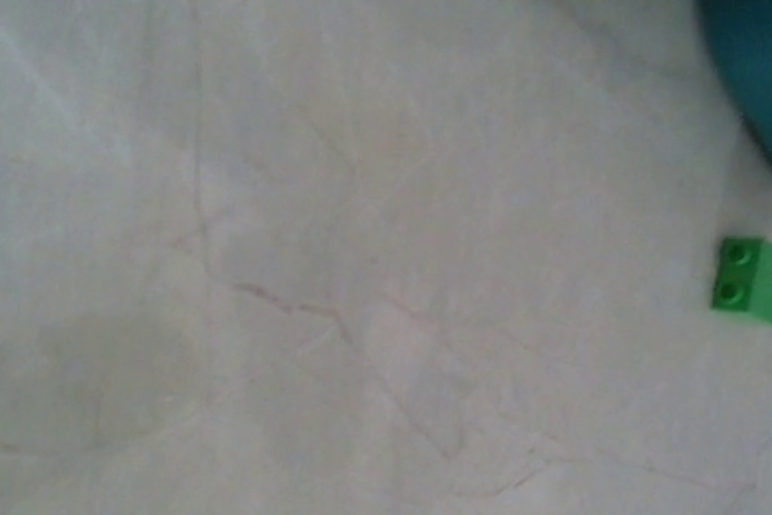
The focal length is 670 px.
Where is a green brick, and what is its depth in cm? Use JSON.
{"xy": [757, 270], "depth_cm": 26.7}
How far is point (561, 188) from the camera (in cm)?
21.4
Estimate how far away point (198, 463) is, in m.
0.152
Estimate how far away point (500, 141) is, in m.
0.195
